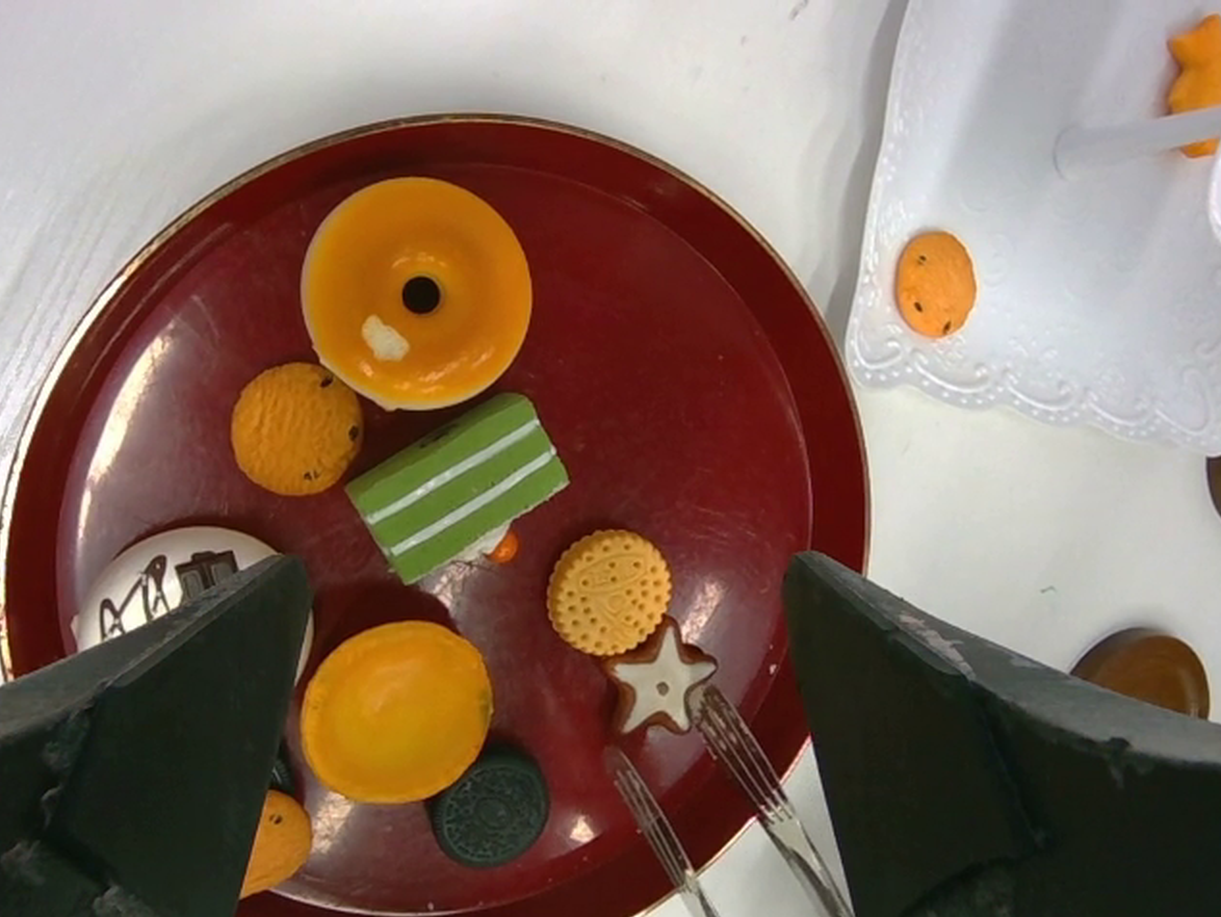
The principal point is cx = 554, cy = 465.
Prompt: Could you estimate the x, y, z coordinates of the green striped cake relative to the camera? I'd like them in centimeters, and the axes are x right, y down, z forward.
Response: -2.5, 0.3, 26.7

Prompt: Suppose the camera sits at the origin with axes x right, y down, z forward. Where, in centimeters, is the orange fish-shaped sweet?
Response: 29.8, -17.4, 37.7

